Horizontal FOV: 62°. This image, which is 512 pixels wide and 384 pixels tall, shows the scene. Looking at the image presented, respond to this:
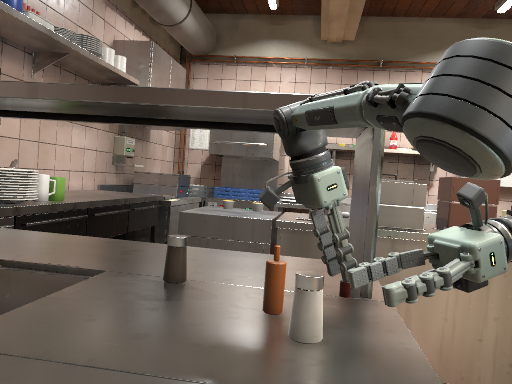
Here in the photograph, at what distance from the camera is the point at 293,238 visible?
7.422ft

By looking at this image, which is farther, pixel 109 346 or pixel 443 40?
pixel 443 40

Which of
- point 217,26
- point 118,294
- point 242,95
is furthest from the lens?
point 217,26

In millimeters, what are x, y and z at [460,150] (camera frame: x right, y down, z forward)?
(140, -28, 290)

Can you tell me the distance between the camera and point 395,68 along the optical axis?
4.56m

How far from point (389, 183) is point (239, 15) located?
3315mm

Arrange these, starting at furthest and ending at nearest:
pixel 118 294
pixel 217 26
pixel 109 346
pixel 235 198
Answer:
pixel 217 26 > pixel 235 198 > pixel 118 294 > pixel 109 346

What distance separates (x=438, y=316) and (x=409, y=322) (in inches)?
5.79

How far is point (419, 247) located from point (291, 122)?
1786mm

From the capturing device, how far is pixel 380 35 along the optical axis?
15.022ft

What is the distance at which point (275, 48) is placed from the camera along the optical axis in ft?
15.56

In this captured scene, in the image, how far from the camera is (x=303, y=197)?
0.66m

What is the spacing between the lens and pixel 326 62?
15.309ft

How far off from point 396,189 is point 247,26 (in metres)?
3.24

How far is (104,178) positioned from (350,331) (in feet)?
10.33

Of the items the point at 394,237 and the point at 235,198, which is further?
the point at 235,198

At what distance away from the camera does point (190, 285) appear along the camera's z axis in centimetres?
68.4

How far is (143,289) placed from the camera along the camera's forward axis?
641mm

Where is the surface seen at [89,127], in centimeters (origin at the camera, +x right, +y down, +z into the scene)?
(-121.7, -47.2, 309.5)

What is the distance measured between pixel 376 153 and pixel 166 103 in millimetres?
360

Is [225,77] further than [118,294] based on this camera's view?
Yes

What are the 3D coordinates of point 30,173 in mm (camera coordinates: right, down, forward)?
(-904, -74, 1697)

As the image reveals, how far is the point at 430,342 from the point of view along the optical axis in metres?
2.17
